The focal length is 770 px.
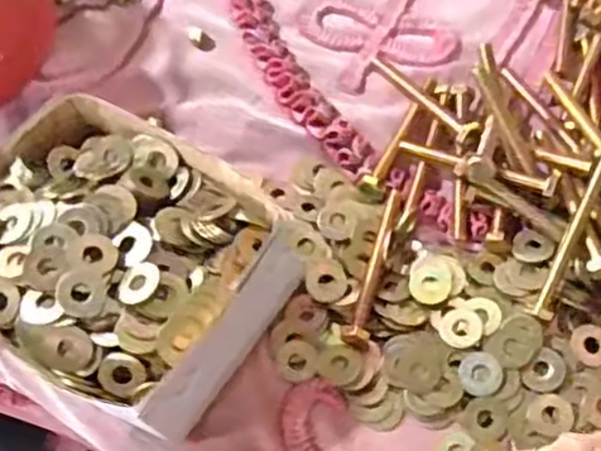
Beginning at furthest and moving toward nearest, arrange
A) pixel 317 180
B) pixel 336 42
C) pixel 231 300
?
pixel 336 42
pixel 317 180
pixel 231 300

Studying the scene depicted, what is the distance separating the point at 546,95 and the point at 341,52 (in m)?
0.147

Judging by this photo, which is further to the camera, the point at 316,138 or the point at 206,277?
the point at 316,138

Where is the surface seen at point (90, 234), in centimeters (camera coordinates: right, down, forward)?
(-11.1, 0.5, 42.4)

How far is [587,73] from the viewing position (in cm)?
51.7

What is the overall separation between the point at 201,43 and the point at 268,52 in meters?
0.059

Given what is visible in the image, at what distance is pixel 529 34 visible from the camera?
556 mm

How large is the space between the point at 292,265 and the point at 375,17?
0.221 m

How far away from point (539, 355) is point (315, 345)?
129 mm

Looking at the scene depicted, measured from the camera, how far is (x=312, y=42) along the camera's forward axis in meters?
0.575

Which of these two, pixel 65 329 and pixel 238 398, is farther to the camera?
pixel 238 398

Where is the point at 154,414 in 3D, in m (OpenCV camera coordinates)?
(-0.073, 0.095, 0.389)

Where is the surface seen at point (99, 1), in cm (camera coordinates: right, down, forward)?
(-15.1, -16.8, 61.9)

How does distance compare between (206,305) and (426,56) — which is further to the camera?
(426,56)

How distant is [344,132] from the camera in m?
0.512

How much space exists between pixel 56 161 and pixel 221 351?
0.521 feet

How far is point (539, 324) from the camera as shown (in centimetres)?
43.3

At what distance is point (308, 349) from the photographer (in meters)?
0.446

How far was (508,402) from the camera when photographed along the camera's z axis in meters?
0.419

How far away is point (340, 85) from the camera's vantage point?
0.549 meters

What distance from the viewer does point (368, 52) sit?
56.1cm

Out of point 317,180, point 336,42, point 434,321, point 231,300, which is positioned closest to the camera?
point 231,300

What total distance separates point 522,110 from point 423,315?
166 millimetres
